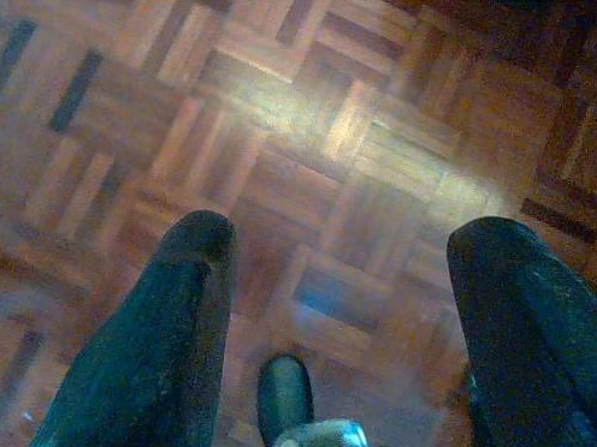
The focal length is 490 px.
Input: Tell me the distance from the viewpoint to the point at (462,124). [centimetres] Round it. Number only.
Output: 70
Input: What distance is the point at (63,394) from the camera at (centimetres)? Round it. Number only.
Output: 6
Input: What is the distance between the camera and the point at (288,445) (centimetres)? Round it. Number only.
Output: 41
